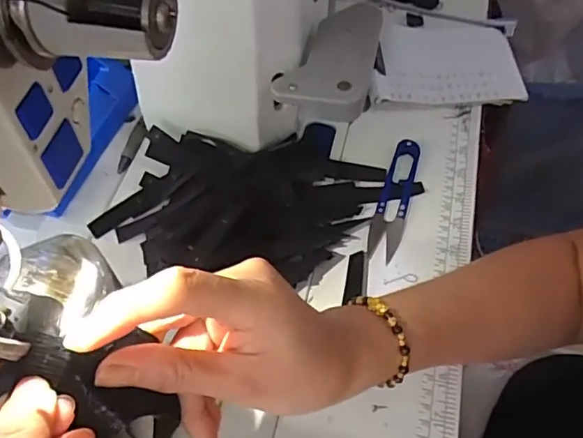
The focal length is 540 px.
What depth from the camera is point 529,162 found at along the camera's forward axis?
0.82 metres

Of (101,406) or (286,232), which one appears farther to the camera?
(286,232)

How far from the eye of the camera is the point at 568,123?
72.7 cm

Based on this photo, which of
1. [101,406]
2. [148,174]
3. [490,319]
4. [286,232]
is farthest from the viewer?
[148,174]

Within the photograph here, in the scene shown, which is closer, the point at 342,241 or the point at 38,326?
the point at 38,326

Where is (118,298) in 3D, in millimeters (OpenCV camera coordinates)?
(-64, 29, 201)

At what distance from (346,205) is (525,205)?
581mm

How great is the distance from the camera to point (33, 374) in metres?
0.20

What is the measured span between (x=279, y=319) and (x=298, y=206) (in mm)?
210

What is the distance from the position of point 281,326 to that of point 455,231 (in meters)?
0.24

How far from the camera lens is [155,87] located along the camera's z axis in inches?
16.94

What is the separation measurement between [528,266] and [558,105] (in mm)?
451

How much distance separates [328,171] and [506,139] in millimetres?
424

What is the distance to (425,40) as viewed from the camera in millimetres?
538

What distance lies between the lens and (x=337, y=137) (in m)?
0.49

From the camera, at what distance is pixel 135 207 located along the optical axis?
0.45 m

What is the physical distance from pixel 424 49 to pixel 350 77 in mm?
164

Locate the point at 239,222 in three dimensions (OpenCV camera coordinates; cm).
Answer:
(-3.9, 0.2, 40.8)

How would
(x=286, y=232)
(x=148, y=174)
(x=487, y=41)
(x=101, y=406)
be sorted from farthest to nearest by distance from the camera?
(x=487, y=41), (x=148, y=174), (x=286, y=232), (x=101, y=406)

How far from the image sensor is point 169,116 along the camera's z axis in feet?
1.49

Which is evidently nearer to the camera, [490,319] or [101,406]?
[101,406]

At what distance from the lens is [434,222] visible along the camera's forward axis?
43.4 cm

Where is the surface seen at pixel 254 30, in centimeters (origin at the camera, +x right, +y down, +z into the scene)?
(-2.6, -13.2, 37.8)
